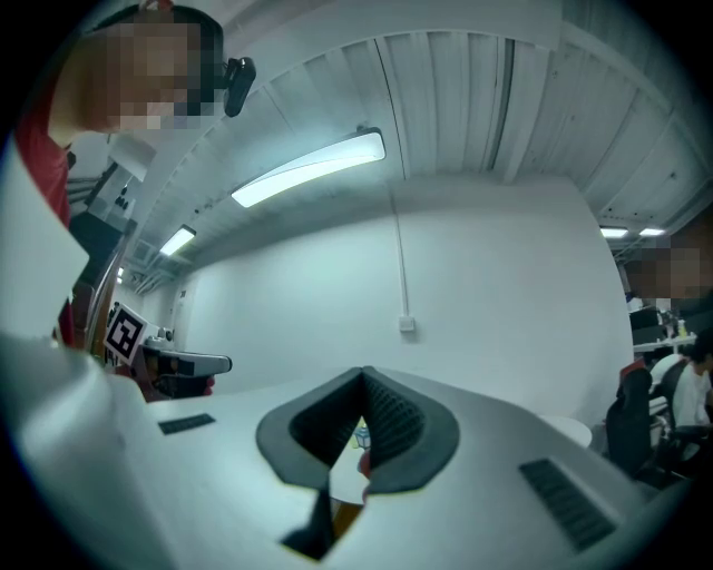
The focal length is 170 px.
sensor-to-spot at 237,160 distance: 43.8 inches.
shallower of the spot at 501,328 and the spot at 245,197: The spot at 501,328.
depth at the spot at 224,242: 83.6 inches.
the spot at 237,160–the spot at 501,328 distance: 95.0 inches.
